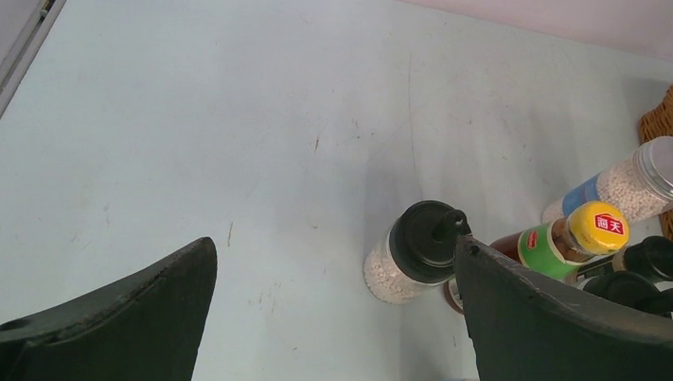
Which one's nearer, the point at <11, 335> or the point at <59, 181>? The point at <11, 335>.
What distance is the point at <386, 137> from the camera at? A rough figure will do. 48cm.
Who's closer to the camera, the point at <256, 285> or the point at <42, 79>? The point at <256, 285>.
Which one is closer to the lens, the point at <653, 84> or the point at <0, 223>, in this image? The point at <0, 223>.
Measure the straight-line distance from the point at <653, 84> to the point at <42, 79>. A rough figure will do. 82cm.
